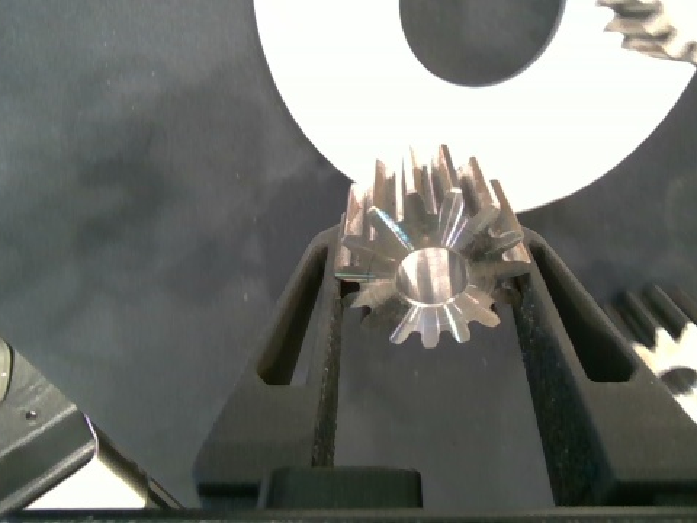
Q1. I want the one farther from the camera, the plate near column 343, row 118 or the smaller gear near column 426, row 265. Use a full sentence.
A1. Of the plate near column 343, row 118 and the smaller gear near column 426, row 265, the one farther from the camera is the plate.

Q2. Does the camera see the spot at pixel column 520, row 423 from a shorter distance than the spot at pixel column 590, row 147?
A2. No

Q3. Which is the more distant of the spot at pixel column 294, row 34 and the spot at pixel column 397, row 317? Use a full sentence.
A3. In this photo, of the spot at pixel column 294, row 34 and the spot at pixel column 397, row 317, the more distant one is the spot at pixel column 294, row 34.

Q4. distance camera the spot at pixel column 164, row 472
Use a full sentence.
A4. The spot at pixel column 164, row 472 lies at roughly 25.6 centimetres from the camera.

